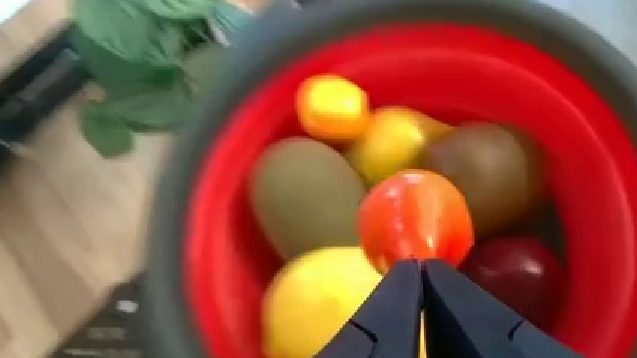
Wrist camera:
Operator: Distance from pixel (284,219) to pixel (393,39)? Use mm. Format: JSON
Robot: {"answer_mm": 95}
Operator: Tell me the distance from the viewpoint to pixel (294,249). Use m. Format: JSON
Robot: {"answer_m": 0.207}
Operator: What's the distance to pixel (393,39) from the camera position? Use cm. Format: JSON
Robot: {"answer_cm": 22.0}
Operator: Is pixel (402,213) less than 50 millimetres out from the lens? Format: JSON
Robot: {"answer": false}
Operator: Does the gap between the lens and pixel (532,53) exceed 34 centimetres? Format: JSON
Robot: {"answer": false}
